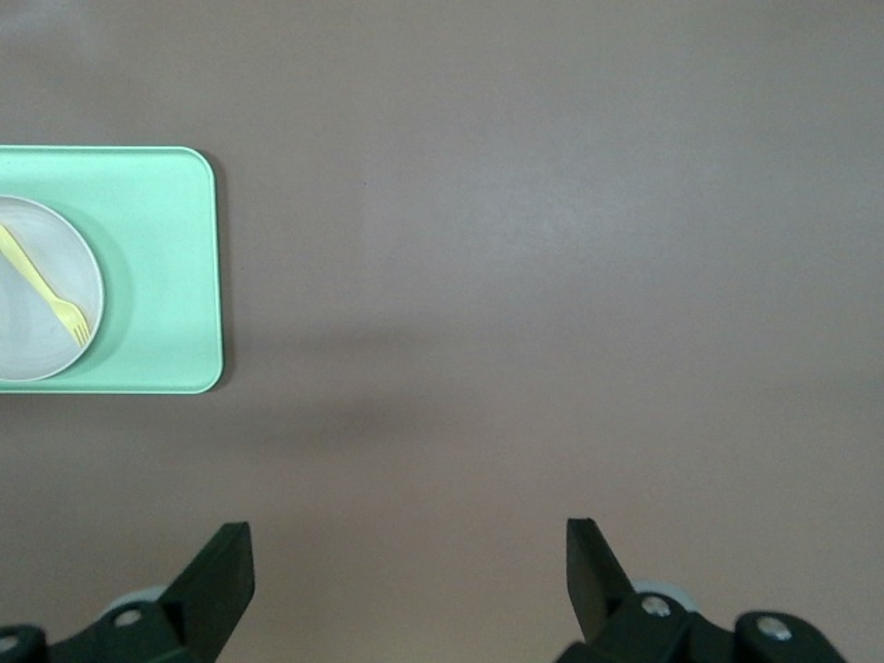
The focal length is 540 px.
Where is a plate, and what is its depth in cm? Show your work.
Position in the image: (28, 339)
Edge pixels: (52, 210), (52, 376)
Apparent size = 376 - 210 = 166 px
True size ≈ 18.0 cm
Depth = focal length * true size / apparent size = 540 * 18.0 / 166 = 58.6 cm
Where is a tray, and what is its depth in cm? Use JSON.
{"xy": [159, 263], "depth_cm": 57.9}
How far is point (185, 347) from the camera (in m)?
0.59
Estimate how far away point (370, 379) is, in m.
0.60
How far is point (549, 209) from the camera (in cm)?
57.2
